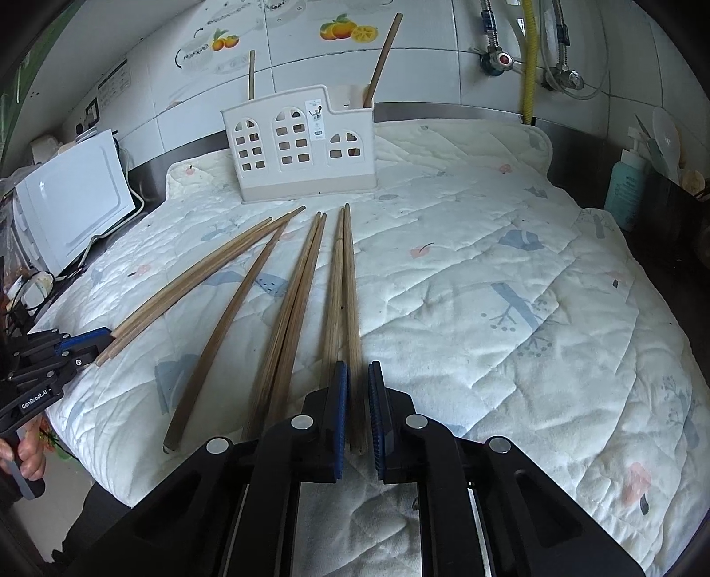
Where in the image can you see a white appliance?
(71, 200)

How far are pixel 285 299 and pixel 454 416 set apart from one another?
12.0 centimetres

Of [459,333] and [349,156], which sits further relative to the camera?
[349,156]

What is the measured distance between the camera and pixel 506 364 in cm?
12.0

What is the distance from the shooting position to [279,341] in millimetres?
145

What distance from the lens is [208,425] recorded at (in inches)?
4.29

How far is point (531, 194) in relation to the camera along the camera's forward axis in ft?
0.964

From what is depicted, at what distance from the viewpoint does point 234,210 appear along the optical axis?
1.081 feet

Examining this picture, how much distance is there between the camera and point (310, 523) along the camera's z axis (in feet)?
0.249

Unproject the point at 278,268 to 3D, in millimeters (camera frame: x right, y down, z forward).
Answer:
(-58, -26, 204)

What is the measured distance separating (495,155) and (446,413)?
17.38 inches

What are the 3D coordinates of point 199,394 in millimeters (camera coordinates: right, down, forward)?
(-82, 49, 123)

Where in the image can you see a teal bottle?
[625, 187]

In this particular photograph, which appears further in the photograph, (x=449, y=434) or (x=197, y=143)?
(x=197, y=143)

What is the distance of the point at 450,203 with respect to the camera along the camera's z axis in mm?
275

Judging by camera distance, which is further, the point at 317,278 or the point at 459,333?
the point at 317,278

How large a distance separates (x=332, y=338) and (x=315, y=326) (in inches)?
0.64

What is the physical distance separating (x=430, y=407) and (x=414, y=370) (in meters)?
0.021

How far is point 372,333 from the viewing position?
147 millimetres
